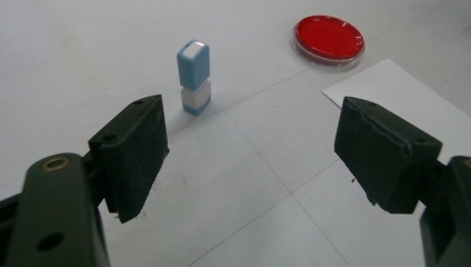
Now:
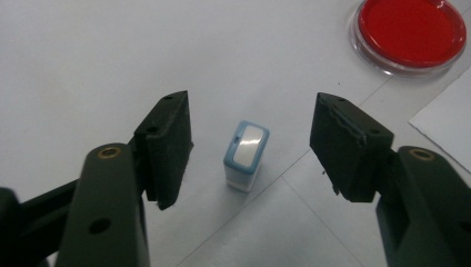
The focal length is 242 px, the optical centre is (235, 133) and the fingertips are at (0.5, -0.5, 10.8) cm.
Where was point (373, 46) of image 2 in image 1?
[305, 45]
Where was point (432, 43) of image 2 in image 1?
[344, 45]
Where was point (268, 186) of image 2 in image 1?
[212, 114]
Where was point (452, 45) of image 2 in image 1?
[357, 46]
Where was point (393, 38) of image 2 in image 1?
[318, 42]
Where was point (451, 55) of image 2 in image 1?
[357, 52]
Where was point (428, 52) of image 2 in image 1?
[342, 50]
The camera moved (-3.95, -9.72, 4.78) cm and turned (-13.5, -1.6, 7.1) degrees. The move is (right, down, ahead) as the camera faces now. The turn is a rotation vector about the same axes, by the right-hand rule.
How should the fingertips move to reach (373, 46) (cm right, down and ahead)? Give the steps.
In image 1: (305, 45)
Lens distortion: small
With the camera's turn undone = (305, 45) rotated by (13.5, 1.6, -7.1) degrees = (305, -38)
Parallax in y = -38 - 46 = -84 px
Pixels from centre = -38 - 133 = -171 px
Depth = (focal length * move down - pixels from centre * move ahead) / parallax = (242 * (-9.72) - (-171) * 4.78) / (-84) = (-2352.24 - (-817.38)) / (-84) = -1534.86 / (-84) = 18.3 cm
Right of the camera = (x - centre x) * depth / focal length = (373 - 235) * 18.3 / 242 = 10.4 cm
Down from the camera = (y - centre y) * depth / focal length = (46 - 133) * 18.3 / 242 = -6.6 cm
Offset = (right, down, depth) - fingertips = (10.4, -6.6, 18.3) - (0.5, -0.5, 10.8) = (9.9, -6.1, 7.5) cm
Between the fingers? no
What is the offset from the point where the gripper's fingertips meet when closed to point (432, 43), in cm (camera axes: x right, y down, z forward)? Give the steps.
In image 1: (344, 45)
Lens distortion: small
With the camera's turn undone = (344, 45) rotated by (13.5, 1.6, -7.1) degrees = (350, -45)
Parallax in y = -45 - 43 = -88 px
Pixels from centre = -45 - 133 = -178 px
Depth = (focal length * move down - pixels from centre * move ahead) / parallax = (242 * (-9.72) - (-178) * 4.78) / (-88) = (-2352.24 - (-850.84)) / (-88) = -1501.4 / (-88) = 17.1 cm
Right of the camera: about 14.1 cm
Down from the camera: about -6.4 cm
Offset = (right, down, depth) - fingertips = (14.1, -6.4, 17.1) - (0.5, -0.5, 10.8) = (13.6, -5.9, 6.3) cm
Between the fingers? no
